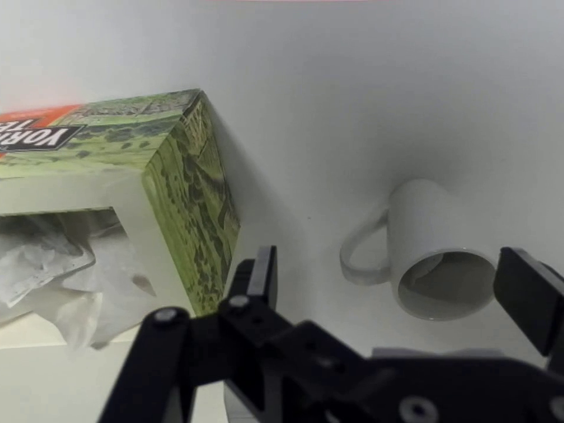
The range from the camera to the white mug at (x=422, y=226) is 277 millimeters.
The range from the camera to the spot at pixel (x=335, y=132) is 326 millimeters.
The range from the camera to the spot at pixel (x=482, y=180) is 341 millimeters.
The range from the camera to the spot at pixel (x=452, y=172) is 338 millimeters.
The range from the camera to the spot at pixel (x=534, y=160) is 326 millimeters.
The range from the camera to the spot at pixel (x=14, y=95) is 329 millimeters.
